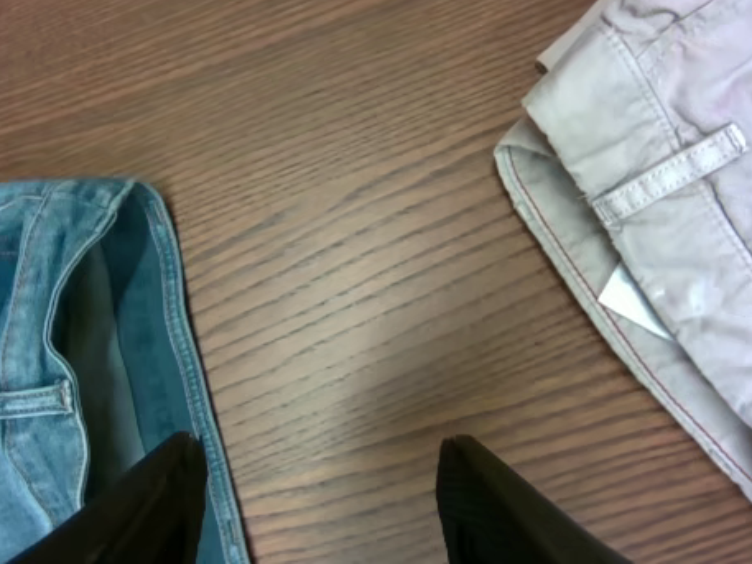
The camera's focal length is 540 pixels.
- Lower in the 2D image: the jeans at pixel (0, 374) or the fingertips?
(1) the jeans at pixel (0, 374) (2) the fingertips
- 2
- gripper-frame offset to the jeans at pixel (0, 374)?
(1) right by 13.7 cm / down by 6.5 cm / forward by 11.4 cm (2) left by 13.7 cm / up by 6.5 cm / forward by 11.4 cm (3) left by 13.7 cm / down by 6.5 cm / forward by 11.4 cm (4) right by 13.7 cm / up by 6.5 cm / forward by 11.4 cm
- 3
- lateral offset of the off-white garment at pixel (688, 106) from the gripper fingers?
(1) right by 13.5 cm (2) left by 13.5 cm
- 1
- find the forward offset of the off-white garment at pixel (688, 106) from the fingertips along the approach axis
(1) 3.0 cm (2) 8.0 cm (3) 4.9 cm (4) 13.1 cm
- 4
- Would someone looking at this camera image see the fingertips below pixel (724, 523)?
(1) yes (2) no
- 2
